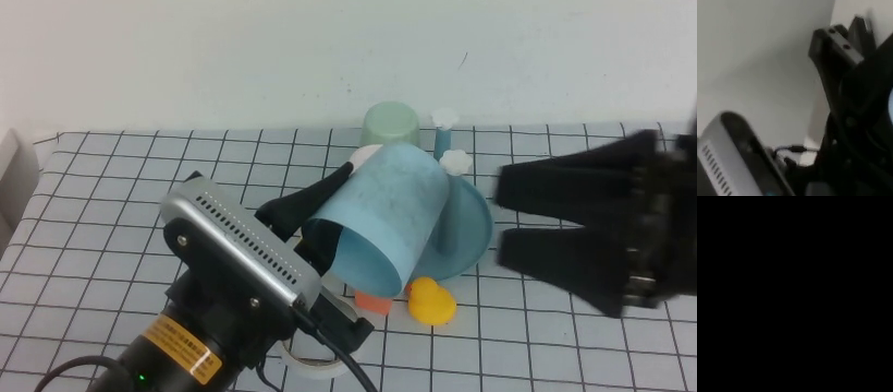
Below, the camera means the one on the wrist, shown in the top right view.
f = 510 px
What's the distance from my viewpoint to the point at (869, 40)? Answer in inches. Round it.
Approx. 39 in.

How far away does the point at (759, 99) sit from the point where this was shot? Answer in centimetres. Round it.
Approx. 147 cm.

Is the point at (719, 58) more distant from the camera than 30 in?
Yes.

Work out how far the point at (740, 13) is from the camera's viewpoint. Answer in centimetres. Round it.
Approx. 138 cm.

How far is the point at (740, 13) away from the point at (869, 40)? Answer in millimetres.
Approx. 504 mm.

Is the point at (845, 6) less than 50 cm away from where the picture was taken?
No.

